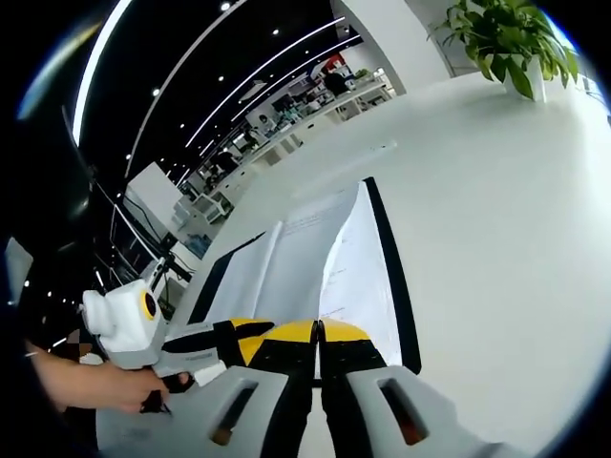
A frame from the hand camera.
<question>Which is further into the scene, pixel (x=368, y=280) or pixel (x=155, y=261)?</question>
<answer>Pixel (x=155, y=261).</answer>
<question>Of pixel (x=217, y=204) and pixel (x=169, y=239), which has the smaller depth?</question>
<answer>Pixel (x=217, y=204).</answer>
<question>Depth ordering question: pixel (x=383, y=195) in front of pixel (x=368, y=100) relative to the camera? Answer yes or no.</question>
<answer>Yes.</answer>
<question>Need depth of pixel (x=141, y=217) from the camera.</question>
<answer>3.39 metres.</answer>
<question>Could you work out the distance between pixel (x=383, y=195) and pixel (x=368, y=280)?</question>
<answer>0.15 metres.</answer>
<question>I'd like to know the distance between pixel (x=155, y=261) and pixel (x=169, y=239).</question>
<answer>4.20 metres.</answer>
<question>Distance of pixel (x=141, y=217) relative to pixel (x=217, y=204)?</question>
<answer>2.45 metres.</answer>
